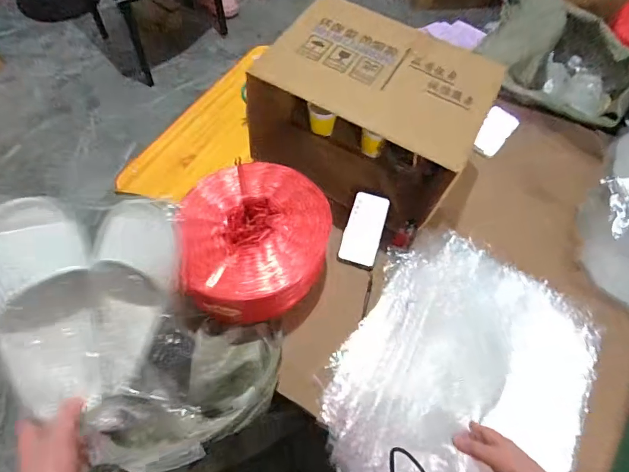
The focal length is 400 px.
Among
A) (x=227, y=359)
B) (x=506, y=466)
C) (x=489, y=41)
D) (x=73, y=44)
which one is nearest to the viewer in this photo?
(x=506, y=466)

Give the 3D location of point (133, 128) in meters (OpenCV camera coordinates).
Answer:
(-0.899, -0.532, 1.999)

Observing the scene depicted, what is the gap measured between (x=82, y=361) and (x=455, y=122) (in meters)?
0.668

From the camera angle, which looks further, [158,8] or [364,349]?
[158,8]

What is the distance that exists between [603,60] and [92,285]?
61.94 inches

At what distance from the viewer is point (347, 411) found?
635 millimetres

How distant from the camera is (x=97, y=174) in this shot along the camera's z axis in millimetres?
1841

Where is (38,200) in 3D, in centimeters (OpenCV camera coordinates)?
(-34.7, -4.4, 50.6)

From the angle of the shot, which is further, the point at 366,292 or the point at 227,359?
the point at 366,292

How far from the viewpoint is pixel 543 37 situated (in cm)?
110.0

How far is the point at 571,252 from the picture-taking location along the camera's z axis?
836mm

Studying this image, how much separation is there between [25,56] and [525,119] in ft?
7.752

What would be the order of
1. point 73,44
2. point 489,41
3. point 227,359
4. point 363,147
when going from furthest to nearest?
point 73,44
point 489,41
point 363,147
point 227,359

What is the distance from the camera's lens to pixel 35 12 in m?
2.064

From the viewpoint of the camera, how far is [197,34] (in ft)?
7.012

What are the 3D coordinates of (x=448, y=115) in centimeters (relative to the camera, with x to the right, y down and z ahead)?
(23.5, -21.1, 70.2)

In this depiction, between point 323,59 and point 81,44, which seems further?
point 81,44

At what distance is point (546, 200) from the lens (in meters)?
0.823

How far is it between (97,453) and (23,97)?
6.265ft

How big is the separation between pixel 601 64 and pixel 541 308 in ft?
3.257

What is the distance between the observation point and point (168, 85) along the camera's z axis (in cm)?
206.9

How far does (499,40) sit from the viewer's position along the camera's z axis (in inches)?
45.04

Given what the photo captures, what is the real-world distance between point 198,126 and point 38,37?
175.6cm
